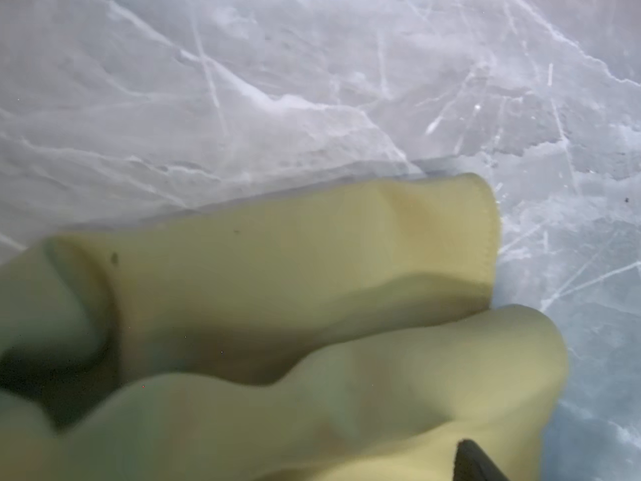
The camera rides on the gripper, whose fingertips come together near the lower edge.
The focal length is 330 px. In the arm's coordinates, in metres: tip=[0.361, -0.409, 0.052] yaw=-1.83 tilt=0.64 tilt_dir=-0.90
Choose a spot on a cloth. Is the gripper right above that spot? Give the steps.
Cloth: at (276, 348)
Going straight down, the gripper lands at: (308, 419)
Gap right in the image: about -0.013 m
Gap up in the image: about 0.026 m
Image right, in the arm's axes = (cos(yaw), sin(yaw)) = (cos(-1.83), sin(-1.83)) = (-0.256, -0.967)
Image up, in the arm's axes = (-sin(yaw), cos(yaw)) = (0.967, -0.256)
Move = gap right * image right + gap up * image up = -0.013 * (-0.256, -0.967) + 0.026 * (0.967, -0.256) = (0.028, 0.006) m
Goal = tip + move = (0.361, -0.409) + (0.028, 0.006) = (0.389, -0.403) m
Length of the move = sqrt(0.028^2 + 0.006^2) = 0.029 m
Lined up (within 0.02 m)? 0.029 >= 0.02, so no
